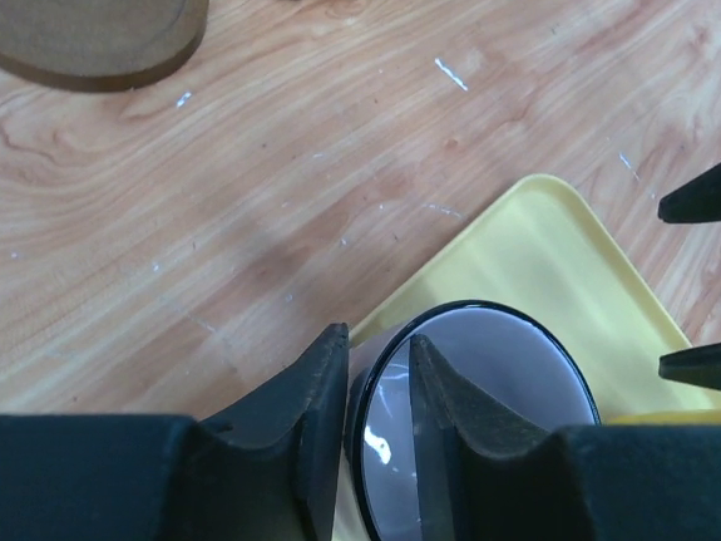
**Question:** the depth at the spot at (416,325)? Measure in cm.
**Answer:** About 15.0 cm.

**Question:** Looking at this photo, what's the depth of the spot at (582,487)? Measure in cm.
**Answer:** About 3.1 cm.

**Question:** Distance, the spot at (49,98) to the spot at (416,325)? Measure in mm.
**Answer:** About 179 mm.

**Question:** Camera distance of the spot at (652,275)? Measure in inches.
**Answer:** About 12.4 in.

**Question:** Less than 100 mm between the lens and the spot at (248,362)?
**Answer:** No.

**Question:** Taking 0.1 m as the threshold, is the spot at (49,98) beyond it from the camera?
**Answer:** Yes.

